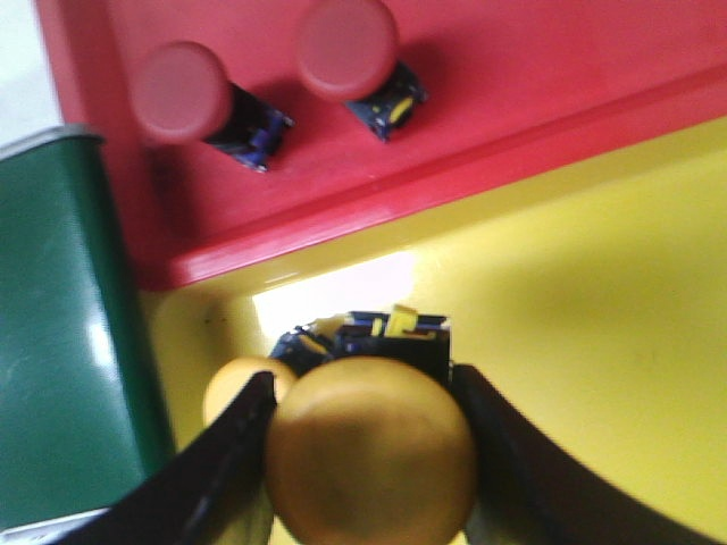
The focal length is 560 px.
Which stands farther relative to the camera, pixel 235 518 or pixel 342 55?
pixel 342 55

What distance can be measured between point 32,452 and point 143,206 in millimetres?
120

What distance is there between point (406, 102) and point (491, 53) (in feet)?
0.202

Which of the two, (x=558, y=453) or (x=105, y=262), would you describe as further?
(x=105, y=262)

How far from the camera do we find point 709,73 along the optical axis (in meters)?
0.234

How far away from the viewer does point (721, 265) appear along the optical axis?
237mm

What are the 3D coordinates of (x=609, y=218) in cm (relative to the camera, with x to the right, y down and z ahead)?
(11.0, -1.8, 24.7)

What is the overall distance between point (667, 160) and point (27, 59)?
33.3 cm

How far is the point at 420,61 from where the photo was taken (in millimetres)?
266

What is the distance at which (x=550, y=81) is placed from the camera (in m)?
0.254

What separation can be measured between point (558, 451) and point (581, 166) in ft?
0.549

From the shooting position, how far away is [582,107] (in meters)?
0.250

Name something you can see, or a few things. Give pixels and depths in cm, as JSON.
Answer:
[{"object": "yellow button", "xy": [369, 449], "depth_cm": 9.1}, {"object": "yellow tray", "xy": [590, 330], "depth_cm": 24.9}]

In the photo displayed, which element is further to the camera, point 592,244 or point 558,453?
point 592,244

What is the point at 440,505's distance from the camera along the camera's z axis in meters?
0.089

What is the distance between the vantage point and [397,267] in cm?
26.9

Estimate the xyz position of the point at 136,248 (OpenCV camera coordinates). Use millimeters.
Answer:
(-105, -5, 264)

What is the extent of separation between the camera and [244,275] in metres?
0.263
